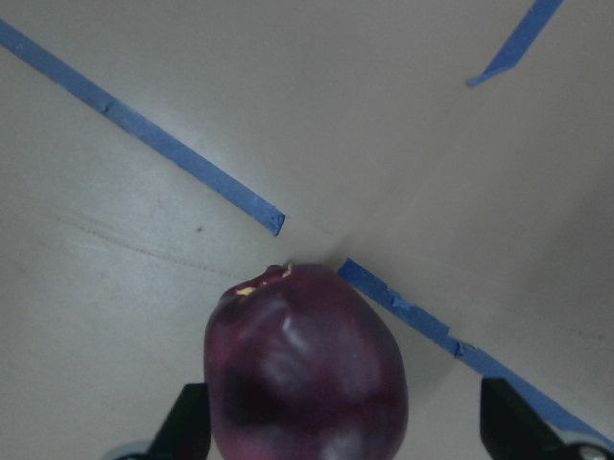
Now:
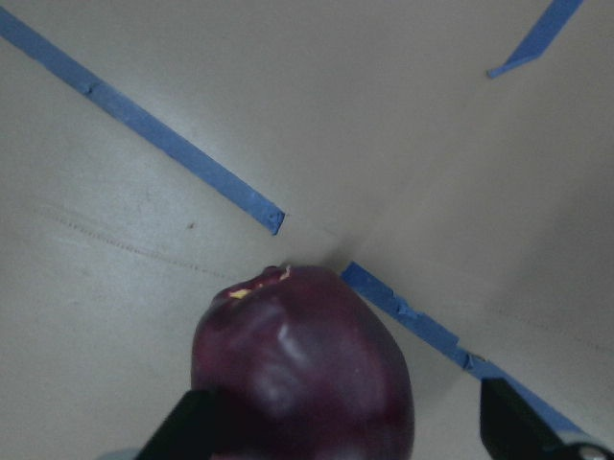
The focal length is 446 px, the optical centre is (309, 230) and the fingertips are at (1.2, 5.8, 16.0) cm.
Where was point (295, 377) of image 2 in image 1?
[300, 363]
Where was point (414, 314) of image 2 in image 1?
[407, 306]
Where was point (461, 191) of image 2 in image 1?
[448, 191]
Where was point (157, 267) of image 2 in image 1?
[169, 268]
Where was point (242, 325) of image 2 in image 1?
[249, 319]
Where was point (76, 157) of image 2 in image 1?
[94, 169]
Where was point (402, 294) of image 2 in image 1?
[395, 288]
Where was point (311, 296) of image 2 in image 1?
[311, 291]
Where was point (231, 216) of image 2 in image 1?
[236, 219]
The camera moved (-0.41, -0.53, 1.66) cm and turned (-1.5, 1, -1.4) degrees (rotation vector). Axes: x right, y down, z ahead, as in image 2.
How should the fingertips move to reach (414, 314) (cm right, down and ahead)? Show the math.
Same point in image 1: (407, 306)
Lens distortion: small
Corrected for the turn = (407, 306) rotated by (1.5, -1, 1.4) degrees = (397, 296)
Disparity in y = 296 − 314 = -18 px
Pixels from centre = 296 − 230 = 66 px
Depth = (focal length × move down − pixels from centre × move ahead) / disparity = (446 × (-0.53) − 66 × 1.66) / (-18) = (-236.38 − 109.56) / (-18) = -345.94 / (-18) = 19.2 cm
Right of the camera = (x − centre x) × depth / focal length = (414 − 309) × 19.2 / 446 = 4.5 cm
Down from the camera = (y − centre y) × depth / focal length = (314 − 230) × 19.2 / 446 = 3.6 cm
Offset = (right, down, depth) − fingertips = (4.5, 3.6, 19.2) − (1.2, 5.8, 16.0) = (3.3, -2.2, 3.2) cm
Would closing now pinch that exact spot? no
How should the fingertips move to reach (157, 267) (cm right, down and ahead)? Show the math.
Same point in image 1: (169, 268)
Lens distortion: small
Corrected for the turn = (169, 268) rotated by (1.5, -1, 1.4) degrees = (160, 253)
Disparity in y = 253 − 267 = -14 px
Pixels from centre = 253 − 230 = 23 px
Depth = (focal length × move down − pixels from centre × move ahead) / disparity = (446 × (-0.53) − 23 × 1.66) / (-14) = (-236.38 − 38.18) / (-14) = -274.56 / (-14) = 19.6 cm
Right of the camera = (x − centre x) × depth / focal length = (157 − 309) × 19.6 / 446 = -6.7 cm
Down from the camera = (y − centre y) × depth / focal length = (267 − 230) × 19.6 / 446 = 1.6 cm
Offset = (right, down, depth) − fingertips = (-6.7, 1.6, 19.6) − (1.2, 5.8, 16.0) = (-7.9, -4.2, 3.6) cm
Would closing now pinch that exact spot? no
